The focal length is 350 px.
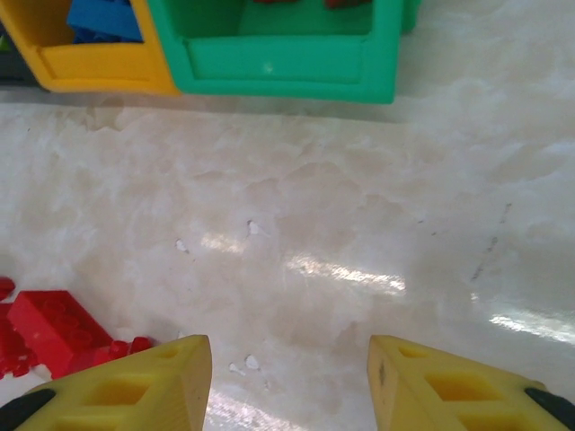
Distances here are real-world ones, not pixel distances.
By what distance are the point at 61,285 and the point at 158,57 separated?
0.576 ft

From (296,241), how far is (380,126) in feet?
0.247

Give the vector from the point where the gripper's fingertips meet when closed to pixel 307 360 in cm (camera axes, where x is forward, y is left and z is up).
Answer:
(8.5, -0.9, -3.6)

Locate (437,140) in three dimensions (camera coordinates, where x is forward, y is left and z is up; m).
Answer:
(0.174, -0.074, 0.039)

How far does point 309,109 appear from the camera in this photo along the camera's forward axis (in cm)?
20.2

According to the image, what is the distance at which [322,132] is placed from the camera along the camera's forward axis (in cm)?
19.7

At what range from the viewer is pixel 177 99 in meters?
0.241

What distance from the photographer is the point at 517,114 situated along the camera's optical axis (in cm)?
16.2

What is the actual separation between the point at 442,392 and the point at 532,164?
13.0 centimetres

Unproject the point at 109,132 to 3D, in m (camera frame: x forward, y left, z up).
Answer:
(0.261, 0.133, 0.065)

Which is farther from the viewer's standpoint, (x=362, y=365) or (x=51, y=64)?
(x=51, y=64)

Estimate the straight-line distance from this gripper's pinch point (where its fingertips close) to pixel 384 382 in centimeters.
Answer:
2.5

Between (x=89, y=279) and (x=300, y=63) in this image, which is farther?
(x=89, y=279)

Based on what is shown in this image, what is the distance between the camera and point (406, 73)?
0.607 feet

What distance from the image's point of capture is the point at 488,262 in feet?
0.513

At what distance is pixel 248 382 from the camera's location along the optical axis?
0.615ft

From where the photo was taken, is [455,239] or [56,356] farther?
[56,356]

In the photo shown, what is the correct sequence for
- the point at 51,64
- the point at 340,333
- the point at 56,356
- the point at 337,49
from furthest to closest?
the point at 51,64 → the point at 56,356 → the point at 340,333 → the point at 337,49

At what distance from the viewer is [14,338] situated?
22.5 centimetres

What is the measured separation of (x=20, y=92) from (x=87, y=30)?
152mm

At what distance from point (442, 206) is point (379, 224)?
0.031 metres

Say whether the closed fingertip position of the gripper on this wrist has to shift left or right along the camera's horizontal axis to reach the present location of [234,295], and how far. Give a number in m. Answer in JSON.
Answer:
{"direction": "left", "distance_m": 0.030}

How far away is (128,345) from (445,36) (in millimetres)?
239

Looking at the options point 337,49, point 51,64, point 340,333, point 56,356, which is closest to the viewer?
point 337,49

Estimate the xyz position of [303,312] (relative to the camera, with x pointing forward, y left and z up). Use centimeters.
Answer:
(18.3, -0.8, -4.8)

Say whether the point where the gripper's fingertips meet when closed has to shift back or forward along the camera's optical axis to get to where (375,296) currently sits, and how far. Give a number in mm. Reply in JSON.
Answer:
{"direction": "forward", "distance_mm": 78}

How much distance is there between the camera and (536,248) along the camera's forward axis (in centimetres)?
15.0
